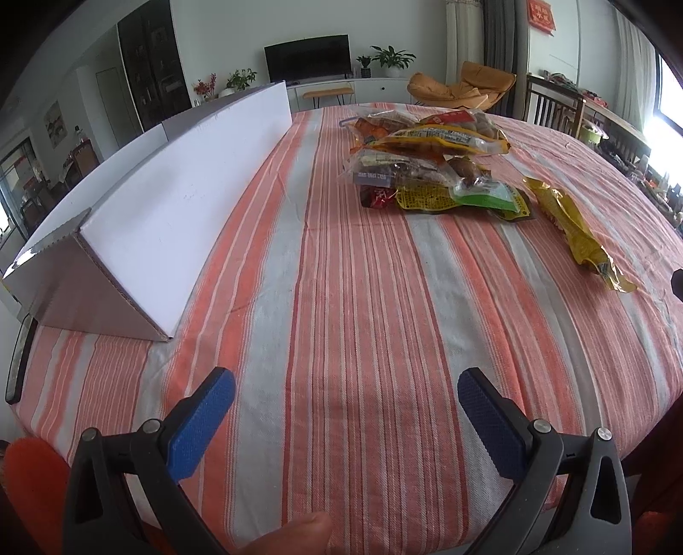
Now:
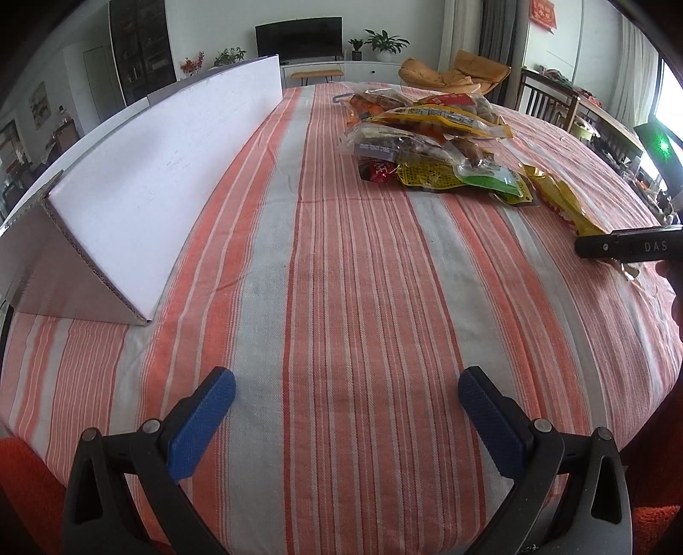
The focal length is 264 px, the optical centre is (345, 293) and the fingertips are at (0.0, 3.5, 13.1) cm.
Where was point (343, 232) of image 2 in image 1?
[344, 258]
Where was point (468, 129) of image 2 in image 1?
[465, 148]
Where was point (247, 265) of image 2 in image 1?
[258, 289]
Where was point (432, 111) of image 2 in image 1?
[430, 132]
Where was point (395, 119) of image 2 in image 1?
[396, 143]
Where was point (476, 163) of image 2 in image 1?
[472, 182]
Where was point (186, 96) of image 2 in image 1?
[198, 132]
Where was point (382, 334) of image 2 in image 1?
[375, 350]
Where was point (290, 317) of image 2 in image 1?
[294, 335]
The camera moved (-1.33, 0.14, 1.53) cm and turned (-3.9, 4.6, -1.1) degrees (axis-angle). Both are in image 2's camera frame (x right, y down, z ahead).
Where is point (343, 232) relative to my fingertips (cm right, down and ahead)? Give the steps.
Same point in image 1: (344, 258)
Lens distortion: small
Corrected for the turn = (344, 258) rotated by (3.9, -4.6, 1.1) degrees = (323, 239)
Shift in x = 323 - 343 = -20 px
Pixels from centre = 323 - 345 = -22 px
Depth = (focal length * move right - pixels from centre * move ahead) / shift = (264 * (-1.33) - (-22) * 1.53) / (-20) = (-351.12 - (-33.66)) / (-20) = -317.46 / (-20) = 15.9 cm
Right of the camera = (x - centre x) * depth / focal length = (343 - 345) * 15.9 / 264 = -0.1 cm
Down from the camera = (y - centre y) * depth / focal length = (232 - 293) * 15.9 / 264 = -3.7 cm
From the fingertips = (right, down, depth) - fingertips = (-0.1, -3.7, 15.9) - (0.0, 3.5, 13.1) = (-0.1, -7.2, 2.8) cm
Between the fingers? no
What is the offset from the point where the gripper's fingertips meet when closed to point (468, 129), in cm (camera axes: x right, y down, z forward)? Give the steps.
Same point in image 1: (465, 148)
Lens distortion: too large to triangulate
Depth: about 20.0 cm
Right of the camera: about 12.0 cm
Down from the camera: about -16.0 cm
From the fingertips = (right, down, depth) - fingertips = (12.0, -16.0, 20.0) - (0.0, 3.5, 13.1) = (12.0, -19.5, 6.9) cm
Between the fingers? no
